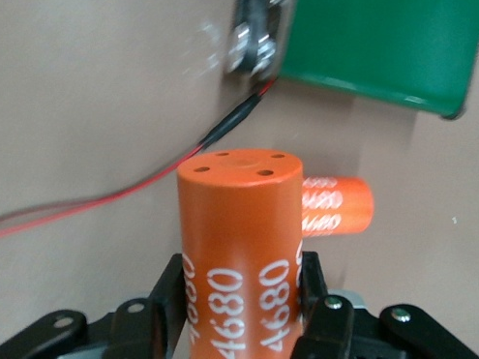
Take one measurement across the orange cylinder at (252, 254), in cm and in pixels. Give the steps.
True size ≈ 4.0 cm
Edge pixels: (183, 254), (301, 254)
Apparent size = 301 - 183 = 118 px
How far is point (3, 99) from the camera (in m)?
0.237
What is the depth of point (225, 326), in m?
0.121
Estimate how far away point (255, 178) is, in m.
0.116
